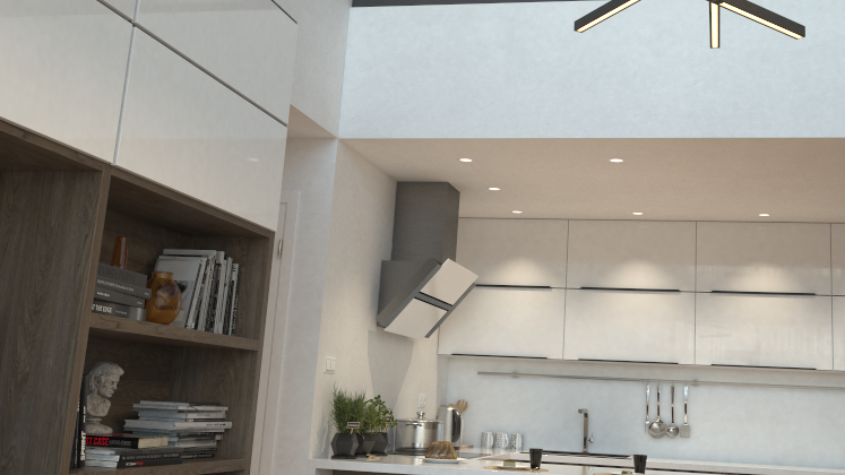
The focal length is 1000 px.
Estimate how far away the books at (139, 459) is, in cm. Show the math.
Edges: (85, 459), (181, 458)
Actual size ~ 27.6 cm
Size in the image = sqrt((181 - 85)**2 + (459 - 458)**2) = 96 px
Distance from the camera = focal length * actual size / size in the image = 1000 * 27.6 / 96 = 287.5 cm
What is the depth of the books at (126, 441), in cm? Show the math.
Edges: (85, 440), (168, 442)
Actual size ~ 23.8 cm
Size in the image = sqrt((168 - 85)**2 + (442 - 440)**2) = 83 px
Distance from the camera = focal length * actual size / size in the image = 1000 * 23.8 / 83 = 286.7 cm
